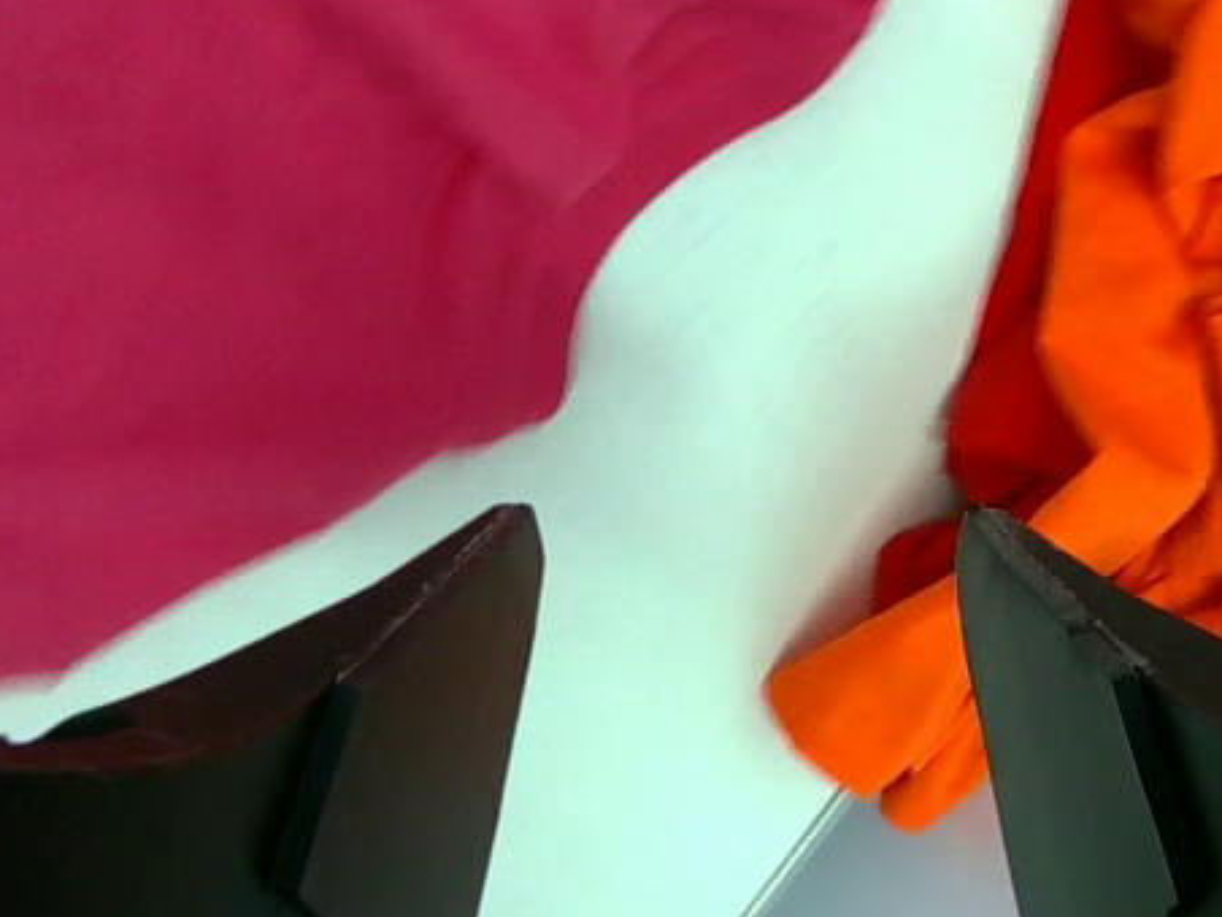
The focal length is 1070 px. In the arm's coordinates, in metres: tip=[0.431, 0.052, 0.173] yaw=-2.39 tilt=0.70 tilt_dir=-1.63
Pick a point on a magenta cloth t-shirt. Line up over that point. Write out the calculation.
Magenta cloth t-shirt: at (304, 50)
Spot straight below the gripper: (423, 254)
Error right in the picture ~ -0.022 m
Error up in the picture ~ 0.054 m
Picture right, in the arm's axes = (cos(yaw), sin(yaw)) = (cos(-2.39), sin(-2.39)) = (-0.731, -0.683)
Picture up, in the arm's axes = (-sin(yaw), cos(yaw)) = (0.683, -0.731)
Move = error right * picture right + error up * picture up = -0.022 * (-0.731, -0.683) + 0.054 * (0.683, -0.731) = (0.053, -0.024) m
Goal = tip + move = (0.431, 0.052) + (0.053, -0.024) = (0.484, 0.028) m
Distance to move = sqrt(0.053**2 + (-0.024)**2) = 0.058 m
Already lined up (within 0.02 m)? 0.058 >= 0.02, so no
